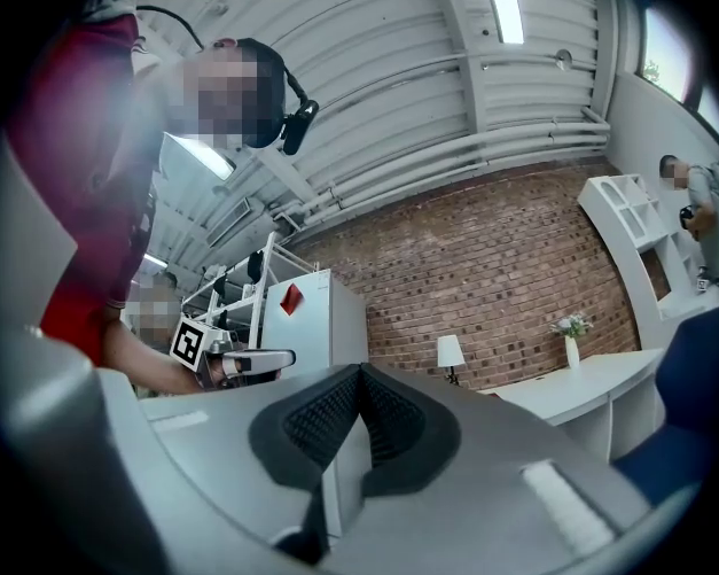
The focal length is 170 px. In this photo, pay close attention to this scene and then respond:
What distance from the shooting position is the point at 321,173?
1693mm

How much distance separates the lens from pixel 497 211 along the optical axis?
1.145m

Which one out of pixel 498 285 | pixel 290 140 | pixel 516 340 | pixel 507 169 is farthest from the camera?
pixel 507 169

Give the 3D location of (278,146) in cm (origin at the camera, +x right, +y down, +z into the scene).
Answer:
(-81.8, -139.7, 134.6)

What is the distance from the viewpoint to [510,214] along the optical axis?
1081mm

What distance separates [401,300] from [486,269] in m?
0.669

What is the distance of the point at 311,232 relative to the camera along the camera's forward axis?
6.970ft

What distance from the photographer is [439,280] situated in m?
1.220

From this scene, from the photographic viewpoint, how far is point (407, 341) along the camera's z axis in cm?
118.9

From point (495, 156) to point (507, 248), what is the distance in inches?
37.60

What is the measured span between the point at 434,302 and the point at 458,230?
2.102ft

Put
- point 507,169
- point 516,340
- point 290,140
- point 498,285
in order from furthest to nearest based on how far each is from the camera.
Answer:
point 507,169 → point 498,285 → point 516,340 → point 290,140

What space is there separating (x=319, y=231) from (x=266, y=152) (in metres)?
1.066

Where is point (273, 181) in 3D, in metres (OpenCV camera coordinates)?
(-1.023, -1.240, 1.744)

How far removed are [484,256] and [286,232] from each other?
217.1cm

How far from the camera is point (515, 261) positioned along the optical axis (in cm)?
98.6

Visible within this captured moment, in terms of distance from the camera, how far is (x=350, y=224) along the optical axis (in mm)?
1870

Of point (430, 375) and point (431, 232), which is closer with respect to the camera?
point (430, 375)

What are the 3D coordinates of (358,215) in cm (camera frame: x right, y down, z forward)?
(-1.4, -81.4, 186.7)

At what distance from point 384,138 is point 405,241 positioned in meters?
1.062

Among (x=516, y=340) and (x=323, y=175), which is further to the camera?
(x=323, y=175)

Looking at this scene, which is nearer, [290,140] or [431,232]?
[290,140]

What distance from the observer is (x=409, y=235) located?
4.804 ft
